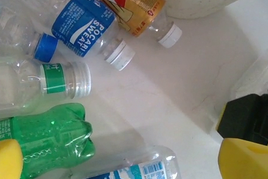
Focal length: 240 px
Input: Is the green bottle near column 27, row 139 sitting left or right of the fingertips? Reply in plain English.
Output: With respect to the fingers, the green bottle near column 27, row 139 is located on the left.
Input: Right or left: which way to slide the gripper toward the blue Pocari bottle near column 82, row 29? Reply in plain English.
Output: To bring the tool in line with the blue Pocari bottle near column 82, row 29, nudge it left.
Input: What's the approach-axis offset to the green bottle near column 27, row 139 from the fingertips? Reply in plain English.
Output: The gripper's remaining advance to be level with the green bottle near column 27, row 139 is 8.4 cm.
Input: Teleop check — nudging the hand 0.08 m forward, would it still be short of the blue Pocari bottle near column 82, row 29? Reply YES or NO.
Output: YES
